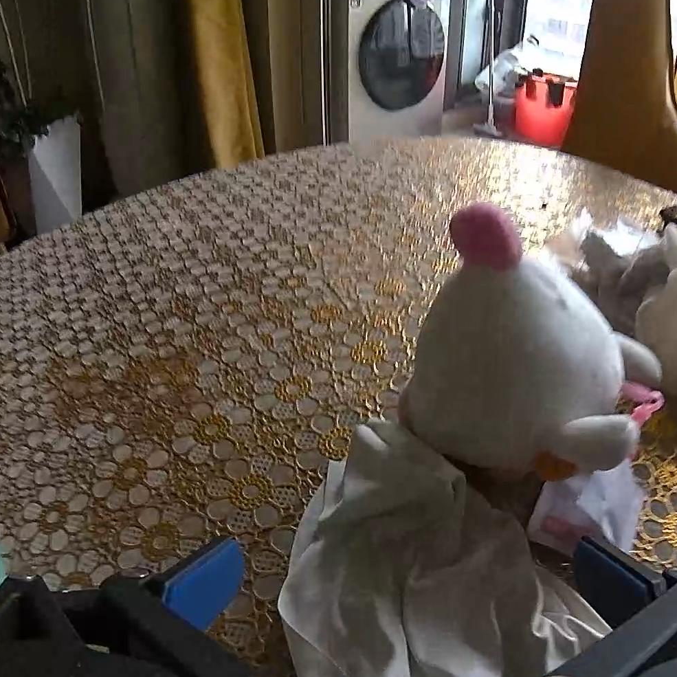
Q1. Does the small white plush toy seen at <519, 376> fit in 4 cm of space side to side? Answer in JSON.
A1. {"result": false}

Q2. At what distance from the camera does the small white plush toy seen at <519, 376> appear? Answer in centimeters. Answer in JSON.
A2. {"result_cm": 18.1}

